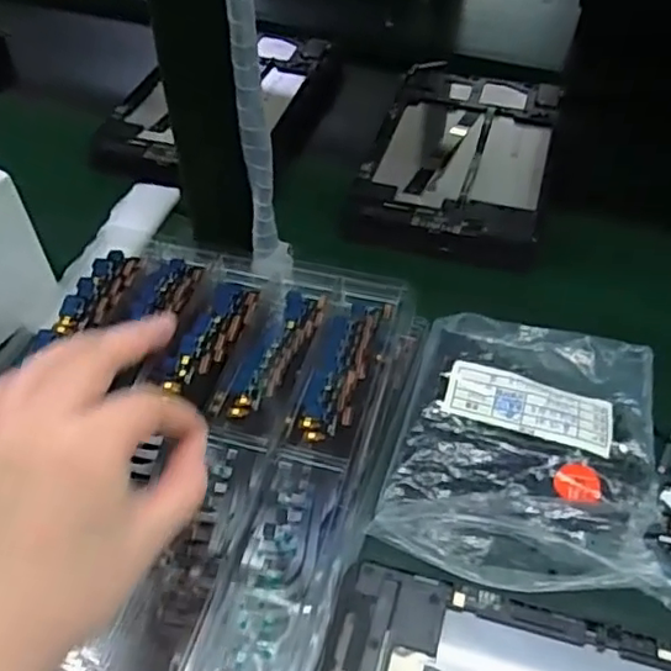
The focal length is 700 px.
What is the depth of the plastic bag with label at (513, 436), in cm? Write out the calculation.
Endpoints: (375, 510), (658, 510)
Real size ≈ 16.1 cm
Size in the image = 658 - 375 = 283 px
Depth = focal length · real size / size in the image = 700 · 16.1 / 283 = 39.8 cm
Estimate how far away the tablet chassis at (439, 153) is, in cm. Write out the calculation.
Endpoints: (351, 184), (540, 219)
Real size ≈ 16.2 cm
Size in the image = √((540 - 351)² + (219 - 184)²) = 192 px
Depth = focal length · real size / size in the image = 700 · 16.2 / 192 = 59.1 cm
